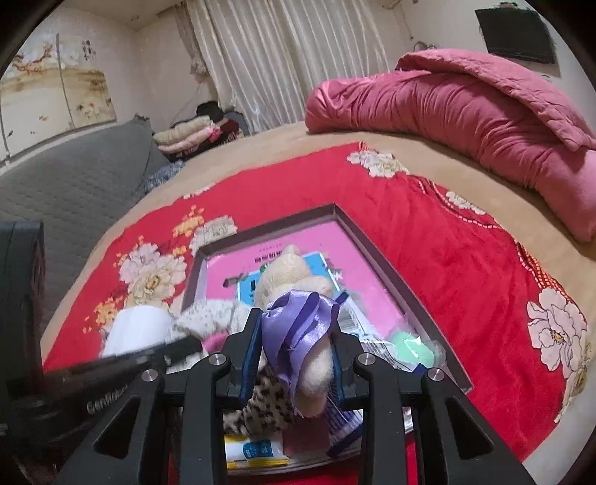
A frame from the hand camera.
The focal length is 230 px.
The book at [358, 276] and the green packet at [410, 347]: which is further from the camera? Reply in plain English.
Between the book at [358, 276] and the green packet at [410, 347], the greater distance from the camera belongs to the book.
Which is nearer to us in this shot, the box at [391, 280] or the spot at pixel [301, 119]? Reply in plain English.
Between the box at [391, 280] and the spot at pixel [301, 119], the one that comes first in depth is the box at [391, 280].
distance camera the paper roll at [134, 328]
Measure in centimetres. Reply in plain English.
The depth of the paper roll at [134, 328] is 17.5 cm.
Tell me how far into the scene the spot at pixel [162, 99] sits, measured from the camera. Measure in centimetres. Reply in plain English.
The spot at pixel [162, 99] appears at a camera distance of 195.1 cm.
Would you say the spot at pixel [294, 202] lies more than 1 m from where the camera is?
No
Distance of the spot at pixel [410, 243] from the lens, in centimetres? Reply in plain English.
The spot at pixel [410, 243] lies at roughly 26.9 cm from the camera.
